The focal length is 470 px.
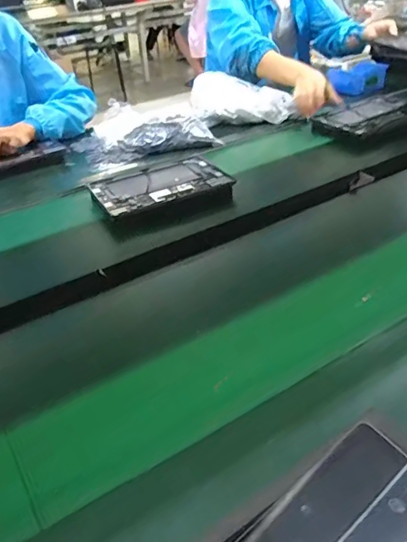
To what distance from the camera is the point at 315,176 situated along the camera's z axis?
1177 millimetres

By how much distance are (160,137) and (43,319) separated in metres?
0.531

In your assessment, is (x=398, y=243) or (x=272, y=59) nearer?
(x=272, y=59)

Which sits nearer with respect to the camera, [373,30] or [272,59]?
[272,59]

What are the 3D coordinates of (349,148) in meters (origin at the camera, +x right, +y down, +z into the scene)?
(0.348, -0.292, 1.144)

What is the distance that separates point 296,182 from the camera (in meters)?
1.185

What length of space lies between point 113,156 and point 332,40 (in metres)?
0.882

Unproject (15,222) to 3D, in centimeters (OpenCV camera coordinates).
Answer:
(-35.9, -9.2, 88.3)

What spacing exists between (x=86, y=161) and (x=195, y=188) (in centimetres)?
31.9

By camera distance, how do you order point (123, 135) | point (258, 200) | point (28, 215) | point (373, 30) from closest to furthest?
point (28, 215)
point (123, 135)
point (258, 200)
point (373, 30)

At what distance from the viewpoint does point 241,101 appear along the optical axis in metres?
1.146

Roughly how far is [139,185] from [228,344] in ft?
1.171

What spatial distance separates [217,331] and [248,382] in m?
0.119

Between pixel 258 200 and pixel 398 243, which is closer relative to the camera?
pixel 258 200

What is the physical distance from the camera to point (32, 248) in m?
0.910

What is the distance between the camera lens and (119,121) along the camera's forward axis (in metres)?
1.064

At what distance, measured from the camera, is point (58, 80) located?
116.8 cm

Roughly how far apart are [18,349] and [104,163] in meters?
0.497

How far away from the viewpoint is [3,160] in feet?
3.326

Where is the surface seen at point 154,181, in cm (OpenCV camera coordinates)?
(-9.8, -17.6, 92.5)

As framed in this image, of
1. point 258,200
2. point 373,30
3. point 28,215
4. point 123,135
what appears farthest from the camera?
point 373,30

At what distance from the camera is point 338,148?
114.8cm

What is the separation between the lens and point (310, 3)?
4.973 ft
